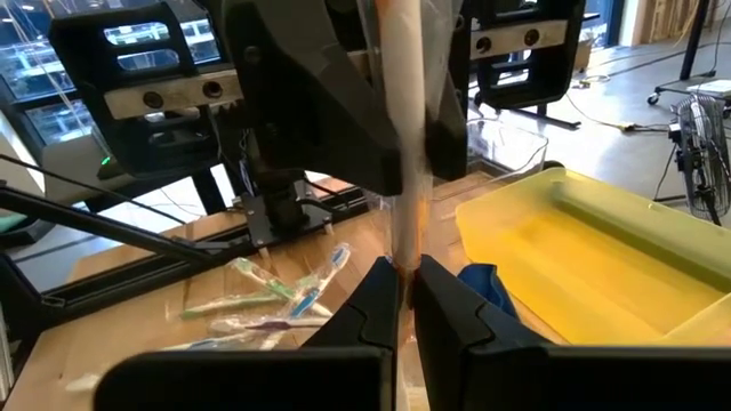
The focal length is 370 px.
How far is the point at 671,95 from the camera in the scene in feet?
9.891

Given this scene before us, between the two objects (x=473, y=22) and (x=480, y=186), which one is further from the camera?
(x=480, y=186)

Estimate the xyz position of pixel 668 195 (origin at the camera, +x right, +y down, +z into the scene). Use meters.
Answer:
(1.530, -0.051, 1.898)

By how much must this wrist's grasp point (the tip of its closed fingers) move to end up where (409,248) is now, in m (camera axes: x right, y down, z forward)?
(-0.002, -0.008, -0.017)

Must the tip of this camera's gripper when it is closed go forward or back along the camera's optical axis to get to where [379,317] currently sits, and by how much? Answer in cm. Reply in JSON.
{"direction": "back", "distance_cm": 4.2}

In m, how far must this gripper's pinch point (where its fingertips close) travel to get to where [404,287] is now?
0.019

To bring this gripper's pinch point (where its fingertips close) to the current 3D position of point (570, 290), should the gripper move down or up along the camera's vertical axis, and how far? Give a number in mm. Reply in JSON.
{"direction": "down", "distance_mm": 76}

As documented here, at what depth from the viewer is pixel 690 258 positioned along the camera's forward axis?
40.0cm

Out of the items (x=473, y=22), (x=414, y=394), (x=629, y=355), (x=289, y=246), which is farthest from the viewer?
(x=289, y=246)

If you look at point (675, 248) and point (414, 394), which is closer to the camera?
point (414, 394)

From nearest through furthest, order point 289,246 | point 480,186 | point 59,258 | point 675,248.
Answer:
point 675,248
point 289,246
point 480,186
point 59,258

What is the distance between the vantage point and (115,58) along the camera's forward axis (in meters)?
0.126

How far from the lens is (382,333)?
0.202 ft

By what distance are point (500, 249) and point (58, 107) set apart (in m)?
3.602

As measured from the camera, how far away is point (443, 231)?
21.42 inches

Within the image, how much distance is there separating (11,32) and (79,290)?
3.213 metres

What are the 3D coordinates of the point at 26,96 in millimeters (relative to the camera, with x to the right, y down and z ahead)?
(-2582, -813, 2732)

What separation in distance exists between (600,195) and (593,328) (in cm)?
19.7

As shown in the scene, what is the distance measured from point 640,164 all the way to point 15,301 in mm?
2758

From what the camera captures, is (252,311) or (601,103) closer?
(252,311)

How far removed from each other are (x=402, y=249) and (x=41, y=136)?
381.3 cm

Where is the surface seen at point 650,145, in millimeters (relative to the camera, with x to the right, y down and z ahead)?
(1831, -397, 2421)

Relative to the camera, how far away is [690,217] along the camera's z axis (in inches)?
15.36

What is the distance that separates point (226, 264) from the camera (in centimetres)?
55.6

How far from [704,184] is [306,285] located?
1826mm

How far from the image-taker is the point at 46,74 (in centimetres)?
273.9

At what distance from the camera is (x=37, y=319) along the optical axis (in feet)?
1.583
